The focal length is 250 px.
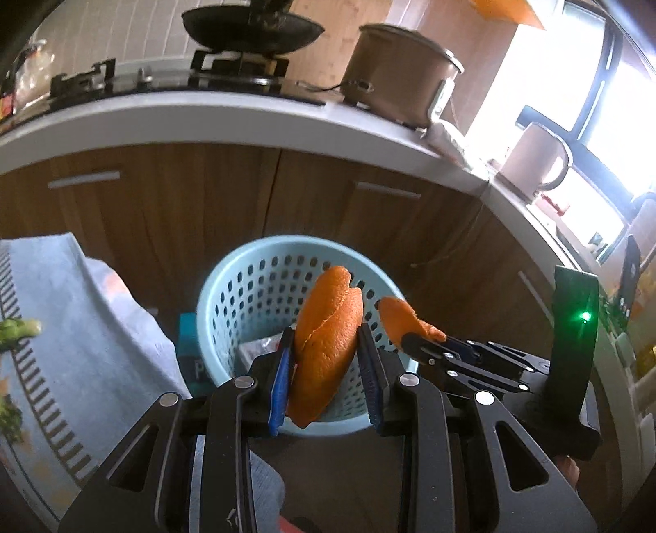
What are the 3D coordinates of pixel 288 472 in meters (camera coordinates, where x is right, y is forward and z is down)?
(-0.122, 0.573, 0.604)

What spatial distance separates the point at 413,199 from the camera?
44.7cm

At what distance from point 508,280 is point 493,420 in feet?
1.645

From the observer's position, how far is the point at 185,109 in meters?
0.206

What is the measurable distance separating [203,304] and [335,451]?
695 mm

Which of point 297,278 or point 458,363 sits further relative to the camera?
point 297,278

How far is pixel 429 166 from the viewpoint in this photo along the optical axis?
14.96 inches

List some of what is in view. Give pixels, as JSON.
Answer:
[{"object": "cloth-covered tabletop", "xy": [82, 311]}]

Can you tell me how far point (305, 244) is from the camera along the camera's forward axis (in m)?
0.365

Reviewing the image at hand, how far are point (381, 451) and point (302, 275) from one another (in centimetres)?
70.7

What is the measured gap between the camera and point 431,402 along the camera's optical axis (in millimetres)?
64

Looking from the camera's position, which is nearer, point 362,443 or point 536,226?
point 536,226

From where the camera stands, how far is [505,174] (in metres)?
0.574

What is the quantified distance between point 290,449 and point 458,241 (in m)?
0.759

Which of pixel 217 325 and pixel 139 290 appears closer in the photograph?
pixel 217 325

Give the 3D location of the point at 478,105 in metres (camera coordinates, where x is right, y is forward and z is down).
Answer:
(0.591, 0.703, -0.659)

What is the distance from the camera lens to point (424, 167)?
15.01 inches

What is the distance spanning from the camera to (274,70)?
43.0cm
